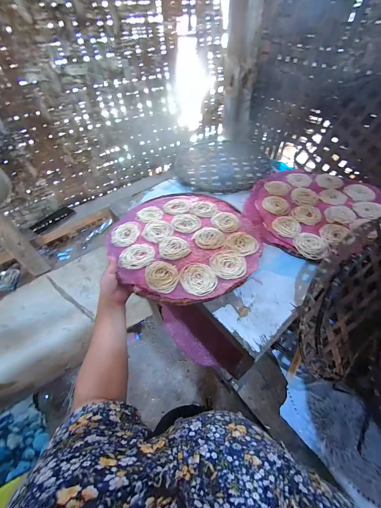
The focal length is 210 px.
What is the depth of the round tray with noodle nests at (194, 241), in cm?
56.7
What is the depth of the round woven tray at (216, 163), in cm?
80.8
